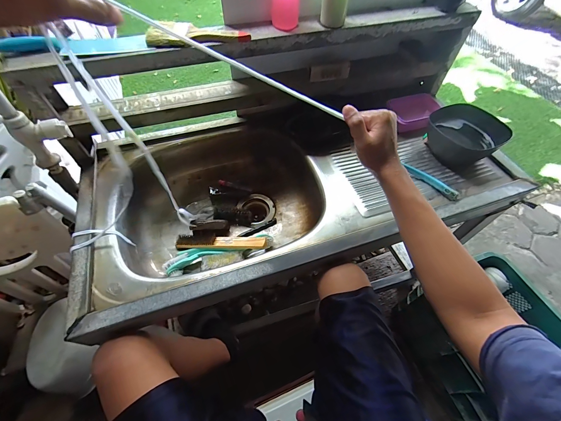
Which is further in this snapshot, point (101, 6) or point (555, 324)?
point (555, 324)

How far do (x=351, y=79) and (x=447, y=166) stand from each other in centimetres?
34.9

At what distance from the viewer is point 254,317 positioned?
1.11 metres

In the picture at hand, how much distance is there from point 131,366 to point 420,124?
79.9 centimetres

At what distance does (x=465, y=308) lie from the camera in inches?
13.64

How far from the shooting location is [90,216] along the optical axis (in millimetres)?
559

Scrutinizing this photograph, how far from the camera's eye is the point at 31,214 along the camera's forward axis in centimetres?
71.4

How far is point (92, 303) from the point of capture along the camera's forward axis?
0.46 m

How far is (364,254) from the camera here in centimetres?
126.3

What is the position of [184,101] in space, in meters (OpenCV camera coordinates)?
(-0.218, -0.247, 0.597)

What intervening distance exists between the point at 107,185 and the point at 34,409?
0.98 meters

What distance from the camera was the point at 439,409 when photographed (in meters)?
0.90

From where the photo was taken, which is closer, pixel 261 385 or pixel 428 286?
pixel 428 286

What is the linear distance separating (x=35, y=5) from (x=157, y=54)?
1.110 feet

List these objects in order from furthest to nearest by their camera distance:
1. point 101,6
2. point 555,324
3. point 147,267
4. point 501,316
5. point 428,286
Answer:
1. point 555,324
2. point 147,267
3. point 428,286
4. point 501,316
5. point 101,6

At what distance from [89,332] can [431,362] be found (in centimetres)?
101.4

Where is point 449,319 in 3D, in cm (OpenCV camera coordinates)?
(23.2, 14.9, 36.1)

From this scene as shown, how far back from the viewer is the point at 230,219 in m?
0.69

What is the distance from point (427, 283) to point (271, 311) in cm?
86.3

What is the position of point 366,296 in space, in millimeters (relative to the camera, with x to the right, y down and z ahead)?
(161, 161, 492)

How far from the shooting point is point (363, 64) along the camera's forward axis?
2.334 feet

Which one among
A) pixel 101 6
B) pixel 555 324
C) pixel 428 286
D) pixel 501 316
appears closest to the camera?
pixel 101 6
